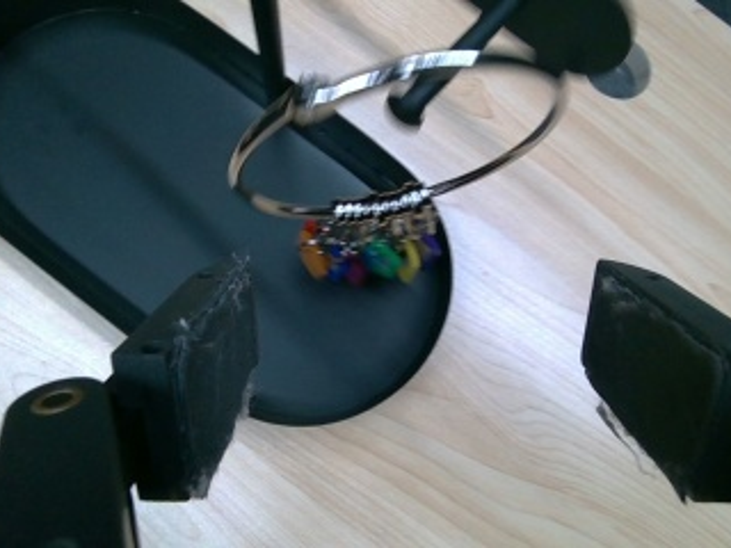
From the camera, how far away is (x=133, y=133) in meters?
0.29

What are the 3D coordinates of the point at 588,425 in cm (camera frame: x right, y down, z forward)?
(12.8, 8.7, 28.0)

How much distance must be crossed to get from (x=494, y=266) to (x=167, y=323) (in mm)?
242

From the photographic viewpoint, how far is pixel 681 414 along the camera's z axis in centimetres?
7.3

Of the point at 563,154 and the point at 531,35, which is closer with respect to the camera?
the point at 531,35

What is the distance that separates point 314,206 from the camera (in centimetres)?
28.5

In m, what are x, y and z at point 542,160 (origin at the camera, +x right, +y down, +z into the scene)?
(0.112, -0.071, 0.309)

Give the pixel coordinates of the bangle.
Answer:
[400,131]

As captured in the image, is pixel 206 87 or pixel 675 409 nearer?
pixel 675 409

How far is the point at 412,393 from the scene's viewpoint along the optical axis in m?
0.27

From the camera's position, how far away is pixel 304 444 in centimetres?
26.5

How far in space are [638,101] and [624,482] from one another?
0.24 m

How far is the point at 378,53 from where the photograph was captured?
31.3 cm

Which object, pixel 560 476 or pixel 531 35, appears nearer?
pixel 531 35

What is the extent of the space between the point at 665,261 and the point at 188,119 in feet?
0.99

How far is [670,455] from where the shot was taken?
76 mm

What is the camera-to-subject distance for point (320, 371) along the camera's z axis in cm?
27.1

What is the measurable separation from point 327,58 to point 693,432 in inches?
11.61
